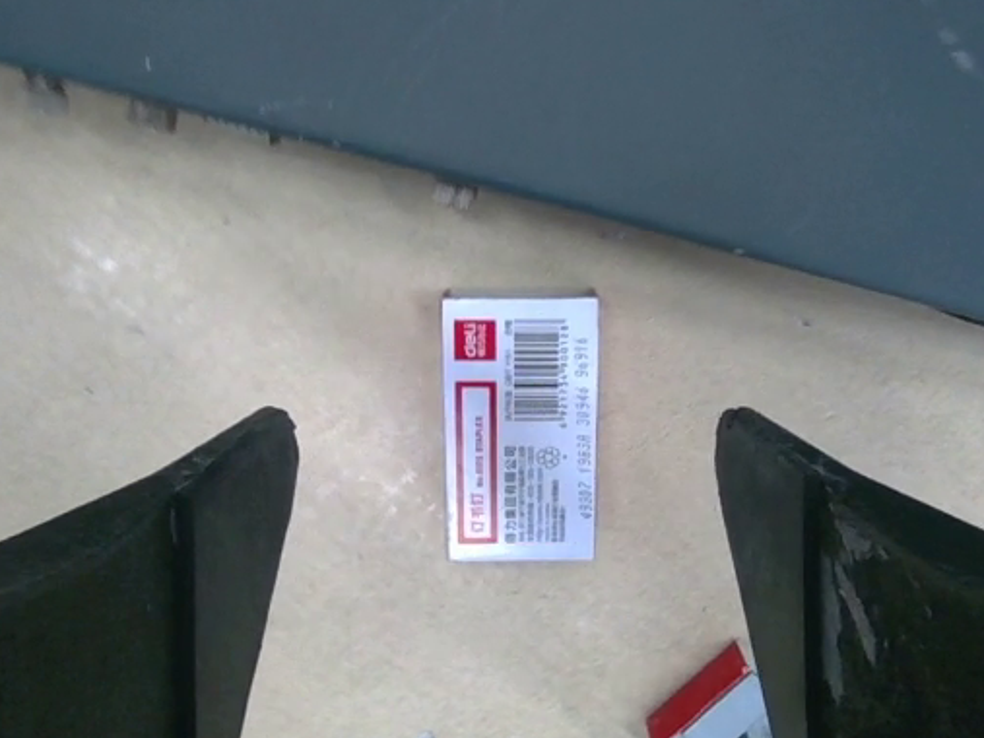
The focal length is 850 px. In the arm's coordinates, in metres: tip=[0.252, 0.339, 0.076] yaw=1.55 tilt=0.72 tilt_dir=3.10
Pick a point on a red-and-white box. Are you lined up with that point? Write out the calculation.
Red-and-white box: pixel (519, 338)
Where the gripper would land if it went straight down: (504, 359)
Gap right in the picture ≈ 0.004 m
Gap up in the picture ≈ 0.005 m
Picture right, in the arm's axes = (cos(yaw), sin(yaw)) = (cos(1.55), sin(1.55)) = (0.021, 1.000)
Picture up, in the arm's axes = (-sin(yaw), cos(yaw)) = (-1.000, 0.021)
Move = gap right · picture right + gap up · picture up = 0.004 · (0.021, 1.000) + 0.005 · (-1.000, 0.021) = (-0.005, 0.004) m
New position = tip + move = (0.252, 0.339) + (-0.005, 0.004) = (0.247, 0.343) m
Length of the move = √((-0.005)² + 0.004²) = 0.006 m
Lined up (within 0.02 m)? 0.006 < 0.02, so yes
